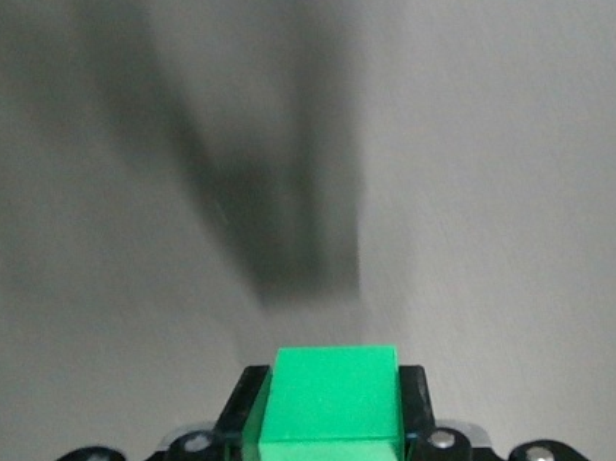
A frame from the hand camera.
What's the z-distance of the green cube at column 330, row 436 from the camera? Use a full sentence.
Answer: Judging by eye, the green cube at column 330, row 436 is 13.3 cm from the camera.
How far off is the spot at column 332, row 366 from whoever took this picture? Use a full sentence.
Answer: The camera is separated from the spot at column 332, row 366 by 15.3 cm.
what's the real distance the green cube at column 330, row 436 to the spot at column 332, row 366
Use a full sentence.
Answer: The estimated distance from the spot at column 332, row 366 to the green cube at column 330, row 436 is 2.3 cm.
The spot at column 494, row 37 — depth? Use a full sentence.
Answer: The camera is separated from the spot at column 494, row 37 by 15.1 cm.
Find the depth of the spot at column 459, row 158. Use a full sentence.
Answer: Seen from the camera, the spot at column 459, row 158 lies at a depth of 16.9 cm.
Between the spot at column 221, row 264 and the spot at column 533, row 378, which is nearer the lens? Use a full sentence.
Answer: In the depth comparison of the spot at column 533, row 378 and the spot at column 221, row 264, the closer one is the spot at column 221, row 264.
